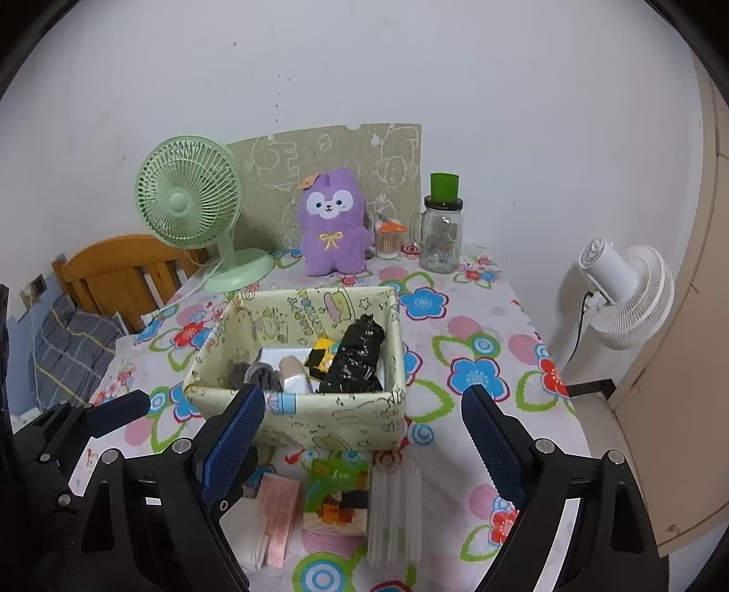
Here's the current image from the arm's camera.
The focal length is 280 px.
The z-distance from the camera to the spot at [360, 457] is 25.1 cm.
From the camera's viewpoint, the closer of the spot at [220, 168] and the spot at [527, 213] is the spot at [220, 168].
From the viewpoint, the spot at [527, 212] is farther than the spot at [521, 154] by approximately 8.1 cm.
